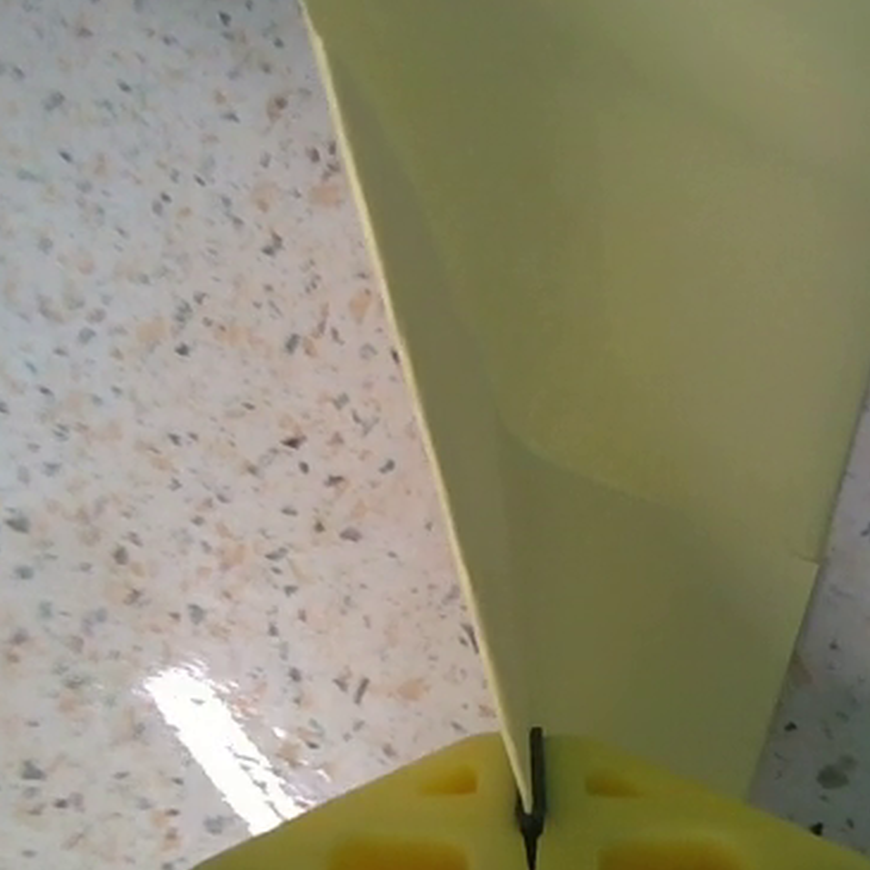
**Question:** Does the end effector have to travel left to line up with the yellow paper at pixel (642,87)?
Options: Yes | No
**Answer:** No

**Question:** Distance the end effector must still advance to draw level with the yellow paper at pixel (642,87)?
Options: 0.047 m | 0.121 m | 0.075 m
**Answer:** 0.075 m

